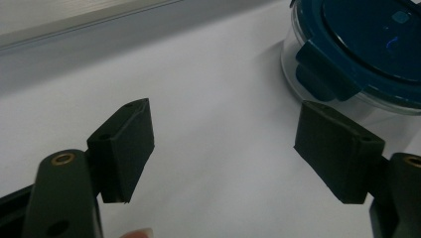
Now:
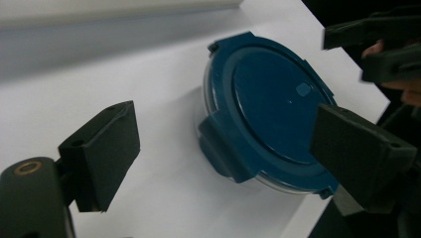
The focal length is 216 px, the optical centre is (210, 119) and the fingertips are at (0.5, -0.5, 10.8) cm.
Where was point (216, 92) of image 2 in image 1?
[309, 22]
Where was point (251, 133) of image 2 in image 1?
[349, 58]
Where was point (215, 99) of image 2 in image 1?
[309, 27]
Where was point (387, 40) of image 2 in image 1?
out of view
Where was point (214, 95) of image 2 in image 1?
[308, 24]
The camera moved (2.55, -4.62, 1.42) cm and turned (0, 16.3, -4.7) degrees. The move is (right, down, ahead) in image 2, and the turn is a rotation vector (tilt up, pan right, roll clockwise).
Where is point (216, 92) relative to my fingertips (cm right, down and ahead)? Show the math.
In image 1: (309, 22)
Lens distortion: small
Without the rotation = (309, 22) rotated by (0, -16.3, 4.7) degrees = (248, 36)
Disparity in y = 36 - 92 = -56 px
Pixels from centre = 36 - 119 = -83 px
Depth = (focal length * move down - pixels from centre * move ahead) / disparity = (216 * (-4.62) - (-83) * 1.42) / (-56) = (-997.92 - (-117.86)) / (-56) = -880.06 / (-56) = 15.7 cm
Right of the camera = (x - centre x) * depth / focal length = (216 - 210) * 15.7 / 216 = 0.4 cm
Down from the camera = (y - centre y) * depth / focal length = (92 - 119) * 15.7 / 216 = -2.0 cm
From the fingertips = (right, down, depth) - fingertips = (0.4, -2.0, 15.7) - (0.5, -0.5, 10.8) = (-0.1, -1.5, 4.9) cm
Is that point where the fingertips would close? no
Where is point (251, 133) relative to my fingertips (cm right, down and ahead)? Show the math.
In image 1: (349, 58)
Lens distortion: small
Without the rotation = (349, 58) rotated by (0, -16.3, 4.7) degrees = (278, 73)
Disparity in y = 73 - 133 = -60 px
Pixels from centre = 73 - 119 = -46 px
Depth = (focal length * move down - pixels from centre * move ahead) / disparity = (216 * (-4.62) - (-46) * 1.42) / (-60) = (-997.92 - (-65.32)) / (-60) = -932.6 / (-60) = 15.5 cm
Right of the camera = (x - centre x) * depth / focal length = (251 - 210) * 15.5 / 216 = 2.9 cm
Down from the camera = (y - centre y) * depth / focal length = (133 - 119) * 15.5 / 216 = 1.0 cm
From the fingertips = (right, down, depth) - fingertips = (2.9, 1.0, 15.5) - (0.5, -0.5, 10.8) = (2.4, 1.5, 4.7) cm
Is that point where the fingertips would close? no
